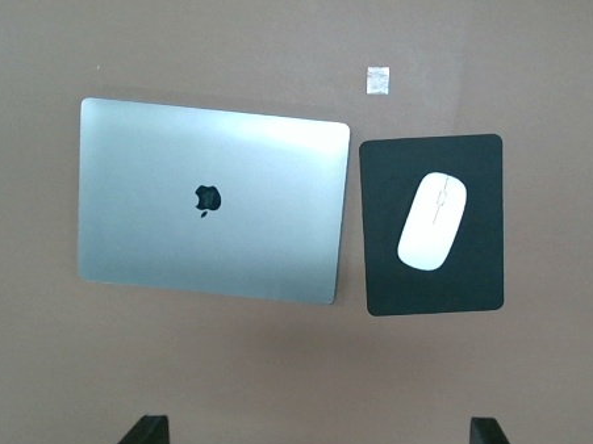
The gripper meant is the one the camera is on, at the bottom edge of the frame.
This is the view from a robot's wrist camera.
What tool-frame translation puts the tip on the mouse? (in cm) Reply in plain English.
Head 10 cm right, 5 cm up and 43 cm forward.
